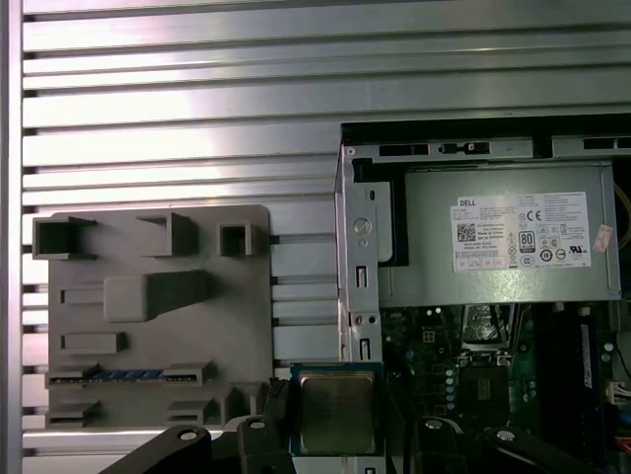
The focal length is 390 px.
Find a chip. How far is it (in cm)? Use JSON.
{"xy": [336, 410], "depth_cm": 14.9}
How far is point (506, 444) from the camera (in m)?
0.099
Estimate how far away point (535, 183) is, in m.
0.220
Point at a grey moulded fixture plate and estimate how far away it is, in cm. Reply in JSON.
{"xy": [147, 297], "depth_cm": 23.8}
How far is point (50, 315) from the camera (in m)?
0.378
